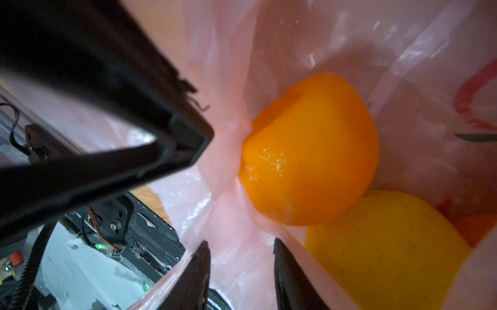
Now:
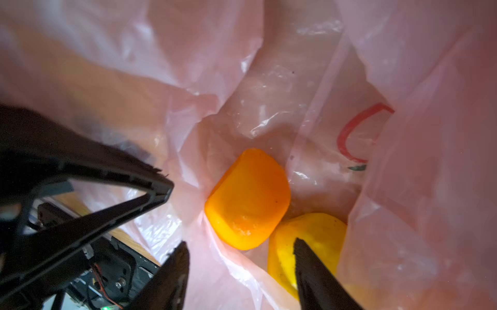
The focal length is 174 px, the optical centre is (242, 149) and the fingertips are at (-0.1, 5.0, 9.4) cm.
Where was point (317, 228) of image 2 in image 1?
[414, 215]
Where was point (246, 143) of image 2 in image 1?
[300, 74]
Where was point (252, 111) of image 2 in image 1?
[323, 21]
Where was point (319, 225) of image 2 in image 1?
[416, 211]
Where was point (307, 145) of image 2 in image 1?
[401, 88]
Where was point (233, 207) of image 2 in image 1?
[292, 160]
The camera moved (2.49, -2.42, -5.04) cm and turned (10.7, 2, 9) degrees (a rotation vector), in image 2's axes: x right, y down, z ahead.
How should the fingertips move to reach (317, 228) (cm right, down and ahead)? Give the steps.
In image 1: (414, 215)
Lens distortion: small
With the camera's turn undone = (414, 215) rotated by (-10.7, -2, -9) degrees = (426, 222)
Disparity in x = 426 - 317 = 109 px
Pixels from centre = 426 - 242 = 184 px
Depth = (focal length * move right - pixels from centre * move ahead) / disparity = (174 * 2.49 - 184 * (-5.04)) / 109 = (433.26 - (-927.36)) / 109 = 1360.62 / 109 = 12.5 cm
Right of the camera: about 5.4 cm
Down from the camera: about 5.3 cm
From the fingertips = (right, down, depth) - fingertips = (5.4, 5.3, 12.5) - (-0.1, 5.0, 9.4) = (5.5, 0.3, 3.1) cm
Is that point where the fingertips would close? no
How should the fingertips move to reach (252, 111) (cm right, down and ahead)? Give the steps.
In image 1: (323, 21)
Lens distortion: small
With the camera's turn undone = (323, 21) rotated by (-10.7, -2, -9) degrees = (291, 58)
Disparity in y = 58 - 111 = -53 px
Pixels from centre = 58 - 149 = -91 px
Depth = (focal length * move down - pixels from centre * move ahead) / disparity = (174 * (-2.42) - (-91) * (-5.04)) / (-53) = (-421.08 - 458.64) / (-53) = -879.72 / (-53) = 16.6 cm
Right of the camera: about 0.9 cm
Down from the camera: about -3.4 cm
From the fingertips = (right, down, depth) - fingertips = (0.9, -3.4, 16.6) - (-0.1, 5.0, 9.4) = (1.0, -8.4, 7.2) cm
Is that point where the fingertips would close? no
